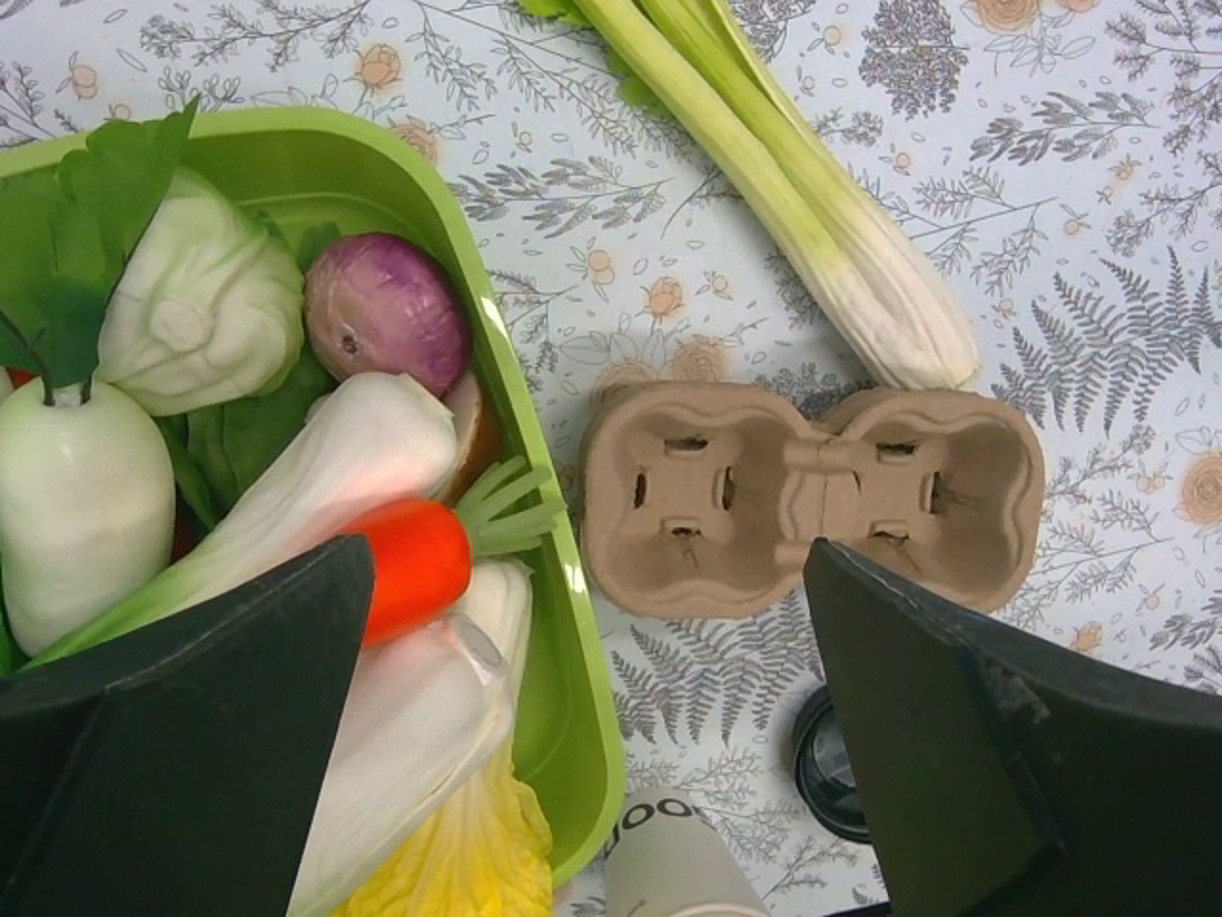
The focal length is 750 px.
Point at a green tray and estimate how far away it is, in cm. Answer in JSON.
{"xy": [312, 167], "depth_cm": 31.0}
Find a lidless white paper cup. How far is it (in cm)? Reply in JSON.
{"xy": [669, 864], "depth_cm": 35.3}
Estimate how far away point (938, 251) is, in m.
0.40
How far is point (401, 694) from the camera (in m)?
0.24
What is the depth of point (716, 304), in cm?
38.8
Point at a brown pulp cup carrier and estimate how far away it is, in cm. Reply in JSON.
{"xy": [715, 486], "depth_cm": 37.1}
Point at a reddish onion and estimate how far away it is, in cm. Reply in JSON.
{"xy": [384, 314], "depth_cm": 29.8}
